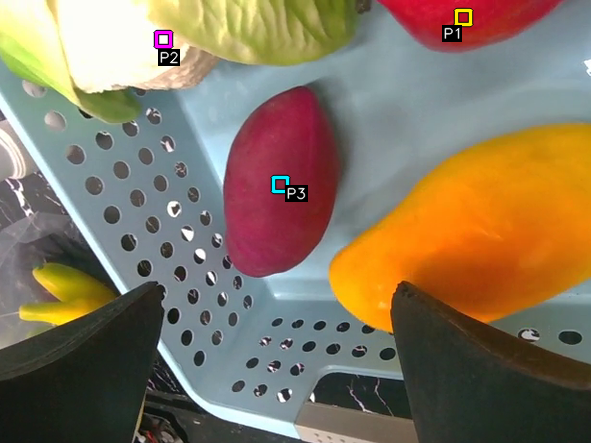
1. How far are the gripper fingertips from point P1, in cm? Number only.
10
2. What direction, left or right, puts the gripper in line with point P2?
left
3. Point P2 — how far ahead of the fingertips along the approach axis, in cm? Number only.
3
